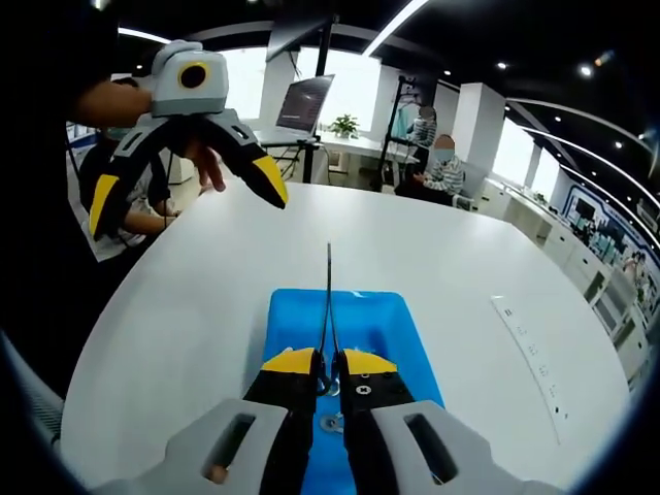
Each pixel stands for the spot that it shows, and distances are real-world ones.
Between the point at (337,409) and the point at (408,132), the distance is 1.87m.
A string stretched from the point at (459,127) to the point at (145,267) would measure 4.60m.
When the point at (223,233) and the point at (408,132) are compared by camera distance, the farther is the point at (408,132).
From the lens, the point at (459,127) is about 3.10m away.
